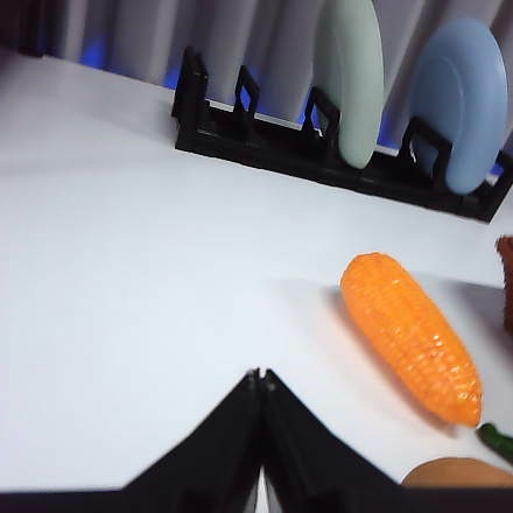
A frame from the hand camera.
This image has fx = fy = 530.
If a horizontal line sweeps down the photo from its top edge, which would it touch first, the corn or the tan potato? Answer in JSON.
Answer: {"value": "the corn"}
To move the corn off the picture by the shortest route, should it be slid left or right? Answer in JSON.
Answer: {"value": "right"}
